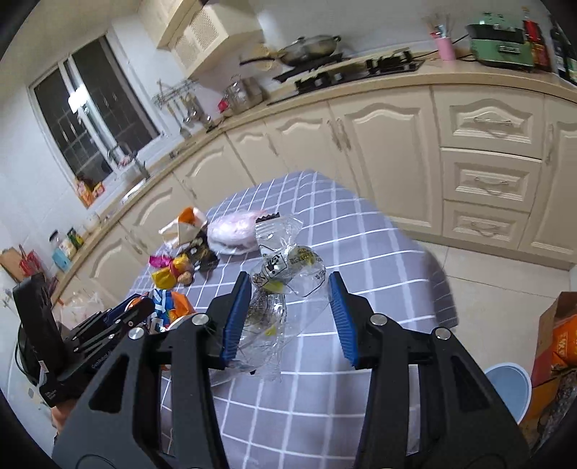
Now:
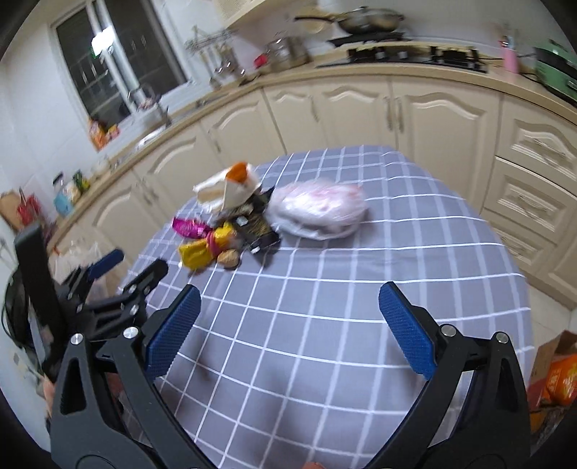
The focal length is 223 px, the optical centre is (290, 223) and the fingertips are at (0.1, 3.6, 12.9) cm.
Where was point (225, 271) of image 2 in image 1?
[184, 287]
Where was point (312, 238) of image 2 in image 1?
[234, 254]
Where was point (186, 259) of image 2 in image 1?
[157, 283]
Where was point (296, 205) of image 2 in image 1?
[220, 232]
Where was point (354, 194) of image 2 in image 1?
[256, 217]
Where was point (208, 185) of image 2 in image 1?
[168, 228]
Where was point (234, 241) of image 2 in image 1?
[188, 265]
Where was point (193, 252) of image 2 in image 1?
[161, 277]
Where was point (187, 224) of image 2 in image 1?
[159, 259]
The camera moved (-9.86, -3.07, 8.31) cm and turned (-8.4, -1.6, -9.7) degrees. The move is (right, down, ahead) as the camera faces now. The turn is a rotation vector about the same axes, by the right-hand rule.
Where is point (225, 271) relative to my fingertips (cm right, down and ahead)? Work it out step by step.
Match in image 1: (184, 287)
Lens distortion: too large to triangulate
Depth ≈ 26.1 cm
Right of the camera ≈ -7.9 cm
Down from the camera ≈ 5.9 cm
Offset = (right, down, depth) - fingertips = (-7.9, 5.9, 26.1) - (0.1, 3.6, 12.9) = (-8.0, 2.3, 13.2) cm
Is that point where the fingertips would close? no
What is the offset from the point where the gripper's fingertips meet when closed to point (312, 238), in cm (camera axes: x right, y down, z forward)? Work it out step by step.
Match in image 1: (234, 254)
Lens distortion: small
With the camera's turn undone = (234, 254) rotated by (8.4, 1.6, 9.7) degrees = (239, 212)
Shift in x = 239 - 312 = -73 px
Pixels from centre = 239 - 290 = -51 px
Depth = (focal length · move right - pixels from centre · move ahead) / shift = (223 · (-9.86) - (-51) · 8.31) / (-73) = (-2198.78 - (-423.81)) / (-73) = -1774.97 / (-73) = 24.3 cm
Right of the camera = (x - centre x) · depth / focal length = (312 - 290) · 24.3 / 223 = 2.4 cm
Down from the camera = (y - centre y) · depth / focal length = (238 - 223) · 24.3 / 223 = 1.6 cm
Offset = (right, down, depth) - fingertips = (2.4, 1.6, 24.3) - (0.1, 3.6, 12.9) = (2.3, -2.0, 11.4) cm
Is that point where the fingertips would close? no
